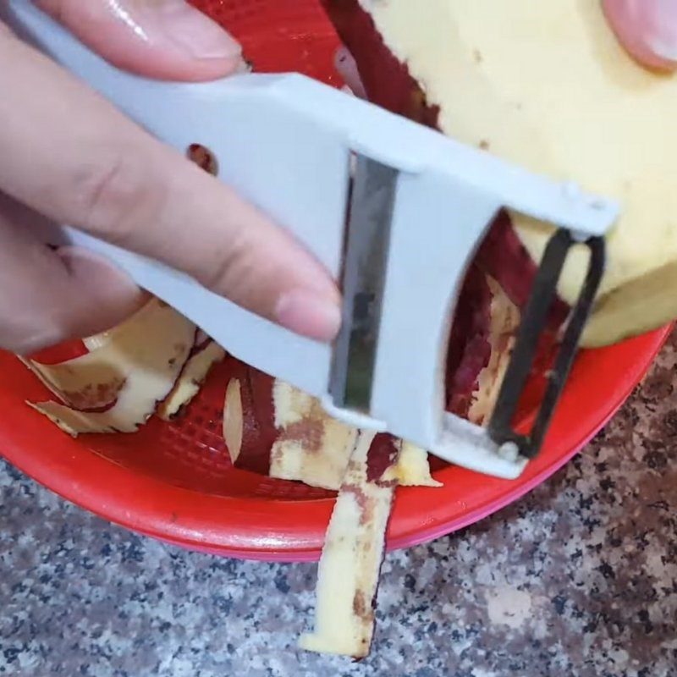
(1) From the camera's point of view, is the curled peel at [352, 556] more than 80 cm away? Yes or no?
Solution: no
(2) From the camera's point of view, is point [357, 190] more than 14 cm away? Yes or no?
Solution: yes
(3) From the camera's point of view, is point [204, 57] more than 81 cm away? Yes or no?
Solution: no
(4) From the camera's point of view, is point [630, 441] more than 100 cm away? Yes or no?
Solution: no
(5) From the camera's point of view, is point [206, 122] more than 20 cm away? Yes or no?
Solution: yes
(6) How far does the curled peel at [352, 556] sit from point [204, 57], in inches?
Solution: Estimated: 6.2 in.
